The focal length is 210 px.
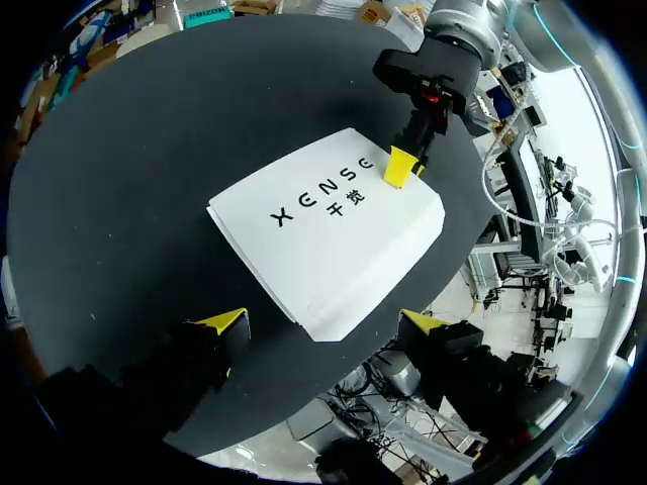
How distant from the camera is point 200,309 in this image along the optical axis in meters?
0.195

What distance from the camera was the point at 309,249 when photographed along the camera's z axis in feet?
0.532

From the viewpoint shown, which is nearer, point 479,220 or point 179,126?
point 179,126

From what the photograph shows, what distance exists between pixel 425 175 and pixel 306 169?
0.812 feet

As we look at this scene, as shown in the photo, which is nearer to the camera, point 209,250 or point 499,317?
point 209,250

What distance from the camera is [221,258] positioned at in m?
0.210

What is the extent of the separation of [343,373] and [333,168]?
25.7 centimetres

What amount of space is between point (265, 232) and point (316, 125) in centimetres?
18.9

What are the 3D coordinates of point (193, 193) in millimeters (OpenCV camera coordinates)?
(-148, -50, 204)

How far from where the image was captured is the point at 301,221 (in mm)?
173

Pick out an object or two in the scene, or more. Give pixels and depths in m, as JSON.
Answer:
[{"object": "box", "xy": [334, 228], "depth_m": 0.173}]

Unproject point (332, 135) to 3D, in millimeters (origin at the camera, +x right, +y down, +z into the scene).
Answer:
(8, -121, 233)

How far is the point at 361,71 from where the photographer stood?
1.058 ft

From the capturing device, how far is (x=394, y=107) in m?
0.339

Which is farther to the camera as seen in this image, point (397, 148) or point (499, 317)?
point (499, 317)

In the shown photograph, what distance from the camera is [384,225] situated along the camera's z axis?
17.8 cm

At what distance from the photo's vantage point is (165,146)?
0.190 m
